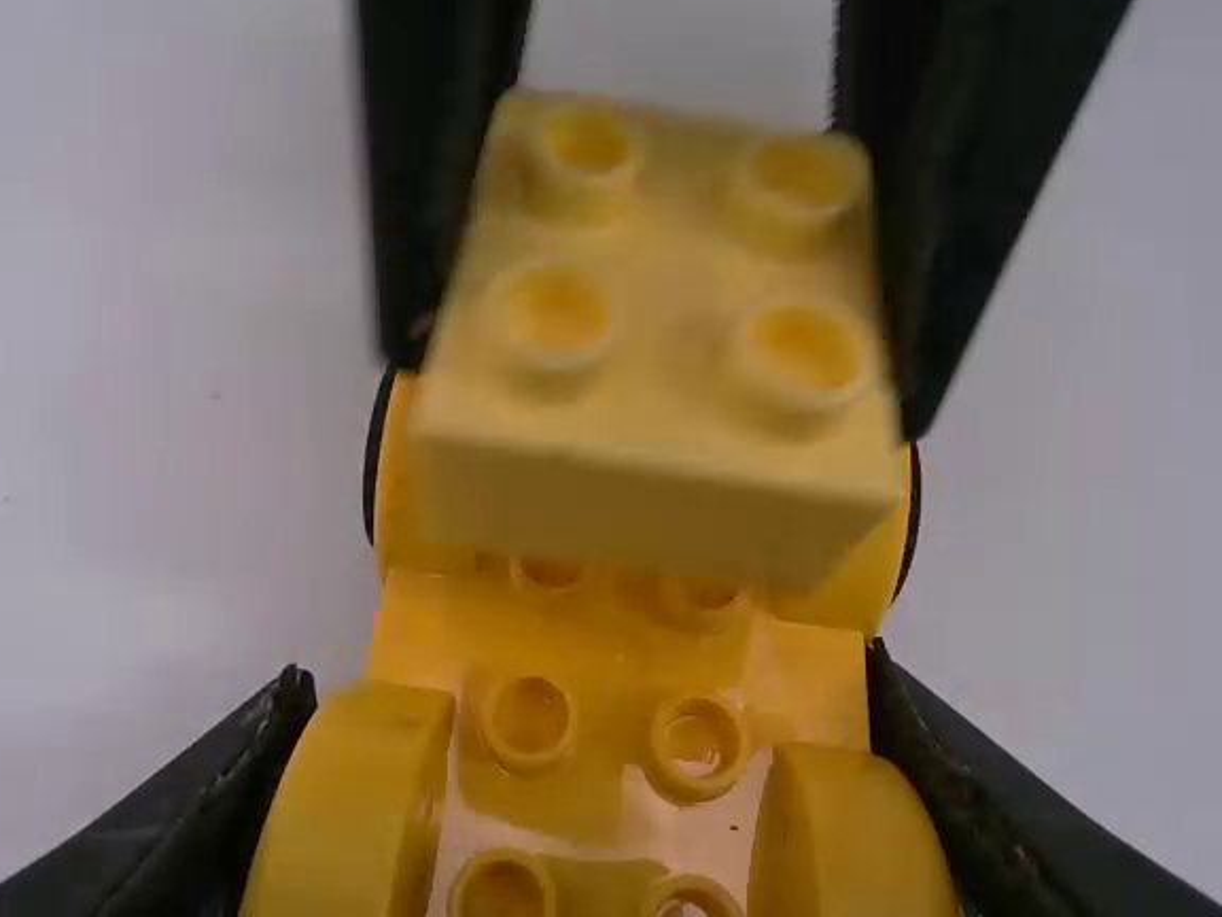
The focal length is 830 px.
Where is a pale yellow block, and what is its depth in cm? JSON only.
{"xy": [658, 321], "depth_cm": 6.2}
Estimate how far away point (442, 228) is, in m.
0.06
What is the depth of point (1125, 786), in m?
0.10
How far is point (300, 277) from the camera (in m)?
0.14
